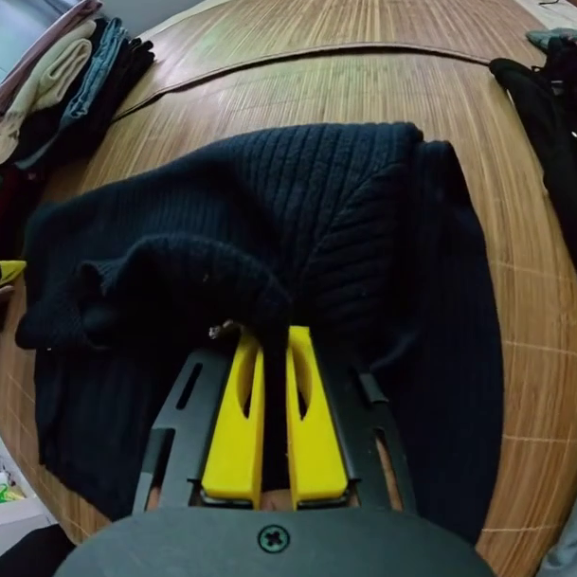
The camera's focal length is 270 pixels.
Q: Tell me how far into the scene point (450, 516) sits, measured from the camera. Report lengths in mm.
A: Around 100 mm.
Q: depth of point (504, 233)
Report lengths in mm.
A: About 149 mm from the camera.
Q: At what distance from the camera does point (442, 478) appear, in mm?
A: It's roughly 110 mm from the lens.
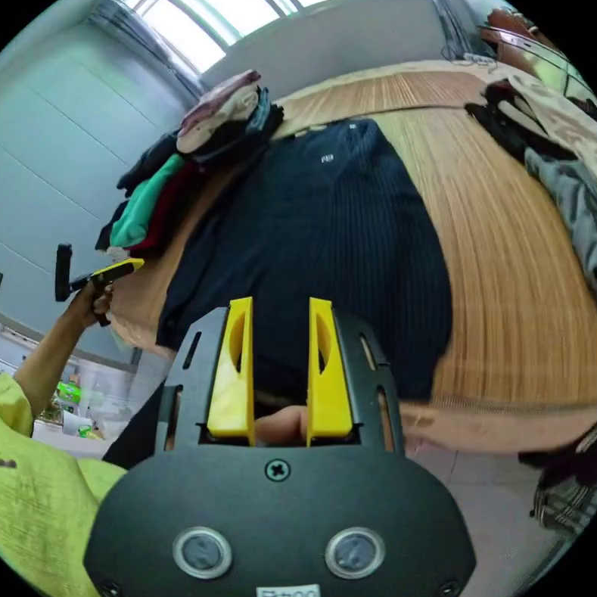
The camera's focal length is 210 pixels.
Q: Tell me how far into the scene point (351, 328) sits, measured from the camera. Report lengths in mm.
A: Around 96 mm.
Q: depth of point (461, 411)
Report lengths in mm.
A: About 141 mm from the camera.
Q: At what distance from the camera does point (191, 194) appear, in mm?
A: It's roughly 661 mm from the lens.
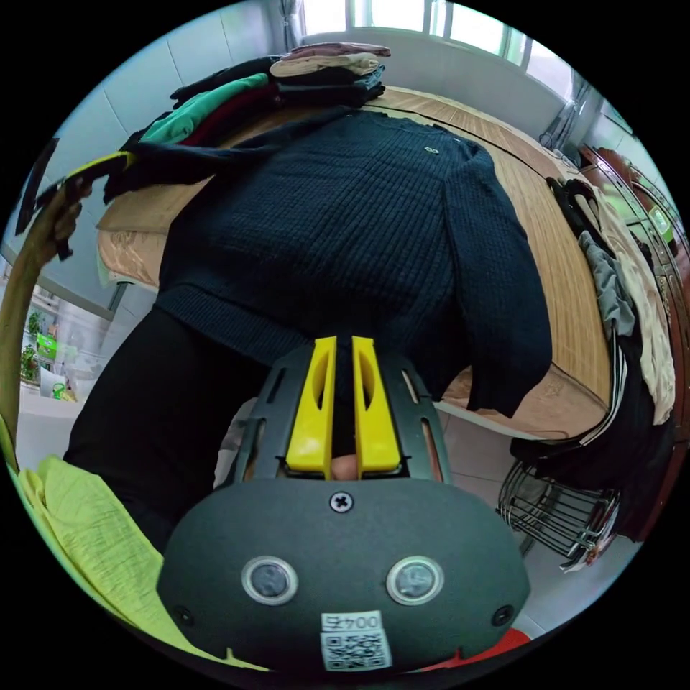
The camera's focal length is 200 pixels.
Q: Tell me how far into the scene point (509, 228) sits, measured from the camera. Report lengths in mm.
A: Around 183 mm.
Q: depth of point (376, 226)
Report lengths in mm.
A: About 180 mm from the camera.
Q: At what distance from the camera does point (312, 238) appear, in mm?
A: It's roughly 178 mm from the lens.
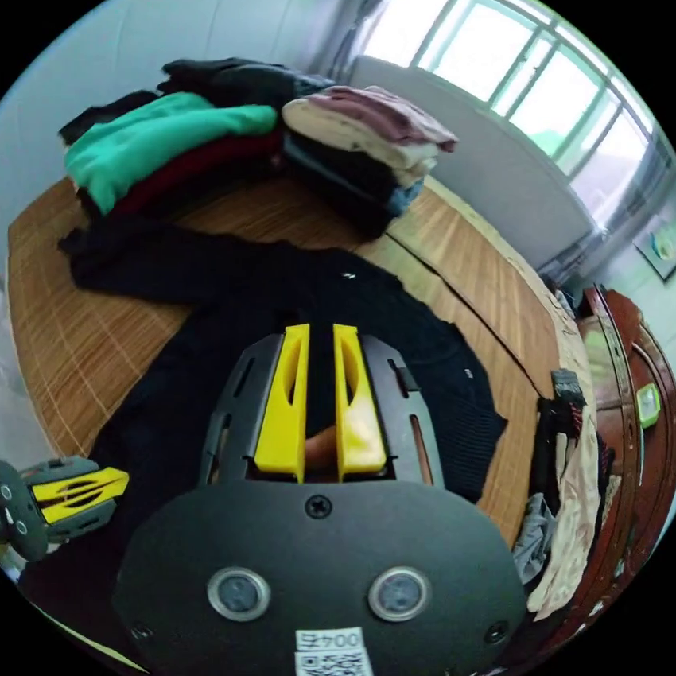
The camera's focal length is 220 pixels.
Q: Tell me how far into the scene point (396, 496) sits, measured from the camera. Report lengths in mm.
A: Around 46 mm.
Q: depth of point (348, 490)
Report lengths in mm.
A: About 47 mm from the camera.
Q: At what distance from the camera does point (240, 516) appear, in mm?
A: It's roughly 39 mm from the lens.
